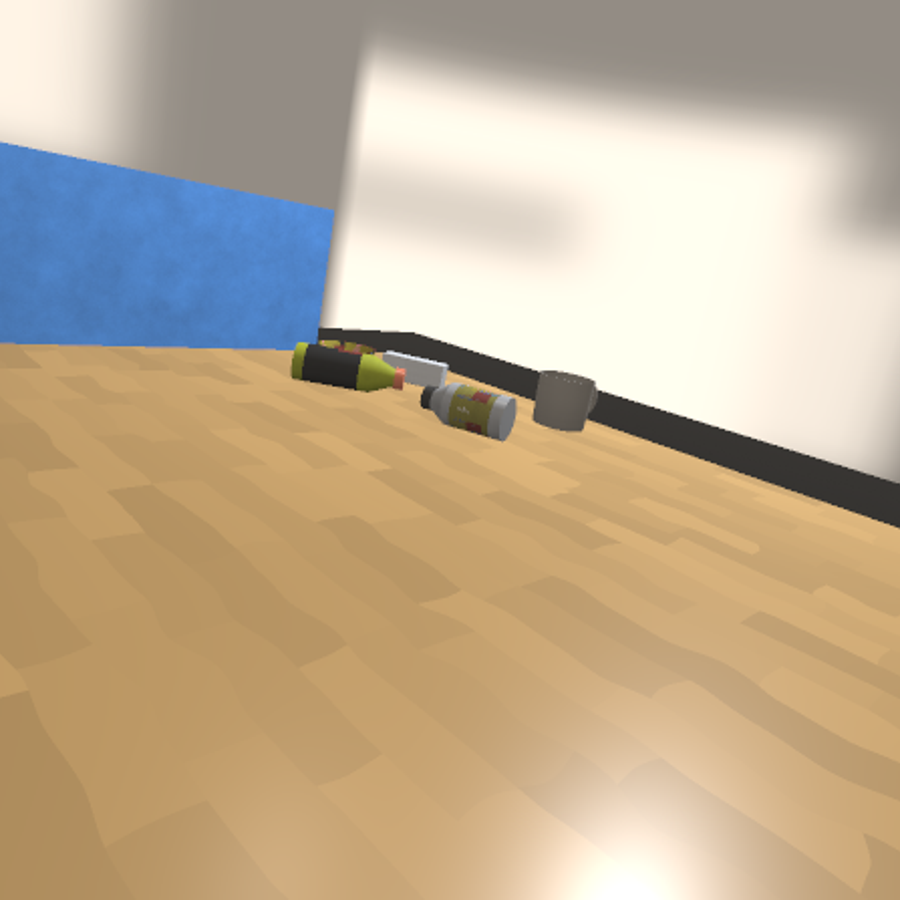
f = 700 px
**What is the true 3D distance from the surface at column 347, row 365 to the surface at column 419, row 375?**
About 16.3 centimeters.

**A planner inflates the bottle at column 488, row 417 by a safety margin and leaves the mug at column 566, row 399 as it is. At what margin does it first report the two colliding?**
About 10.7 centimeters.

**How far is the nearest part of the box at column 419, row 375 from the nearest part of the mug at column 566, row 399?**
About 15.5 centimeters.

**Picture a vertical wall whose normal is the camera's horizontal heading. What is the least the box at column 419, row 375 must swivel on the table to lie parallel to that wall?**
About 16 deg.

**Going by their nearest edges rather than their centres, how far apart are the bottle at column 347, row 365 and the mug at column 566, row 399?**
About 18.7 centimeters.

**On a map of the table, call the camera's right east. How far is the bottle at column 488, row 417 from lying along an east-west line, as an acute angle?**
About 25 deg.

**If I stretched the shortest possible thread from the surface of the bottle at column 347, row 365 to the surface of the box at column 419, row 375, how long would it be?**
About 9.3 centimeters.

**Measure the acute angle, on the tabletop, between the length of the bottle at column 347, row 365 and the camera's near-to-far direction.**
About 88 deg.

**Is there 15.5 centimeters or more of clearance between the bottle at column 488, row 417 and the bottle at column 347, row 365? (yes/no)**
No.

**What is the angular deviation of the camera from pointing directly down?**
About 74 deg.

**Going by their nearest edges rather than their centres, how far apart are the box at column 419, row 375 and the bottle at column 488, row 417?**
About 17.3 centimeters.

